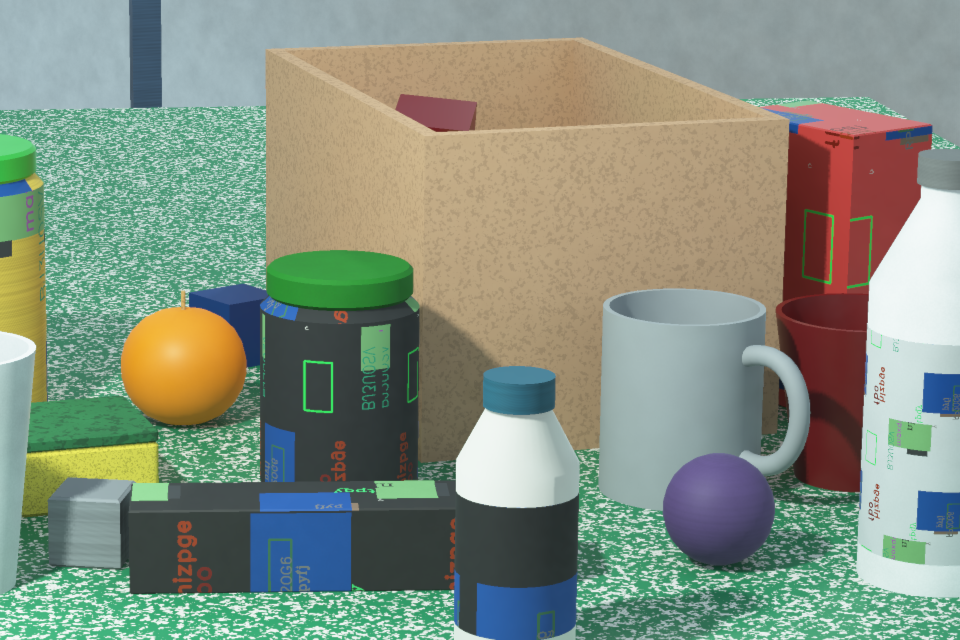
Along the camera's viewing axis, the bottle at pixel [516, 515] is 1.26 metres out.
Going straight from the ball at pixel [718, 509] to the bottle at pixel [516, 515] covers 0.16 metres.
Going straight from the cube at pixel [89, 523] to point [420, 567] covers 0.15 metres.
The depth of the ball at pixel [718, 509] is 1.39 metres.
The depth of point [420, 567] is 1.37 metres.
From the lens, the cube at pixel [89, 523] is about 1.39 metres away.
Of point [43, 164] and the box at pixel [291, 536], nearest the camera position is the box at pixel [291, 536].
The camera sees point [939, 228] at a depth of 1.36 metres.
